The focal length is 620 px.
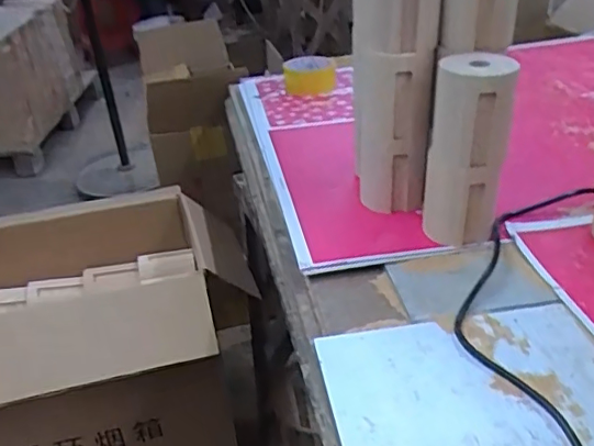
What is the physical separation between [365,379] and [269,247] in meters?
0.305

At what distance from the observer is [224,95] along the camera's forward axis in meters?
1.434

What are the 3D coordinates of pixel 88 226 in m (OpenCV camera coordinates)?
(-0.385, 0.007, 1.136)

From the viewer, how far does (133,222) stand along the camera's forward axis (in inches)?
45.04

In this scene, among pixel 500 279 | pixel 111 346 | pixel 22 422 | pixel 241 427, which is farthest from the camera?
pixel 241 427

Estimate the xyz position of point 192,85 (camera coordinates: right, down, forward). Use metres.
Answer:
(-0.227, -0.300, 1.340)

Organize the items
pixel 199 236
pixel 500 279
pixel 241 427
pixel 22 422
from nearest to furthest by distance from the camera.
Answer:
pixel 500 279
pixel 22 422
pixel 199 236
pixel 241 427

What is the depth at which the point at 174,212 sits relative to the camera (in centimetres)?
115.4

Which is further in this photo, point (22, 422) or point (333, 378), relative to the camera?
point (22, 422)

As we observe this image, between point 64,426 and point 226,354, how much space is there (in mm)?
621

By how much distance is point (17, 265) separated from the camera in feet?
3.666

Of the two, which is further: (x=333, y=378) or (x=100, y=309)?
(x=100, y=309)

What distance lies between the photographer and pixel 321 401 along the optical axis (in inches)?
22.46

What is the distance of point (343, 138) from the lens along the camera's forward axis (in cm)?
104.0

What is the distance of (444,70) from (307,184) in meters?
0.292

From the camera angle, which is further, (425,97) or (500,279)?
(425,97)

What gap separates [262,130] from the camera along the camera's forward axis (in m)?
1.085

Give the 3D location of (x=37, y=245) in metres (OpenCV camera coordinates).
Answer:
(-0.474, 0.041, 1.124)

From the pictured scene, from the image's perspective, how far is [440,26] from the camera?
70.2cm

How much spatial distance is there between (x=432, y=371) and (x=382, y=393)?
0.051m

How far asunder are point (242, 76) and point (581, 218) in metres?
0.844

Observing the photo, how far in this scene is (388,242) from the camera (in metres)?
0.721

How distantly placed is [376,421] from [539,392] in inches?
5.71
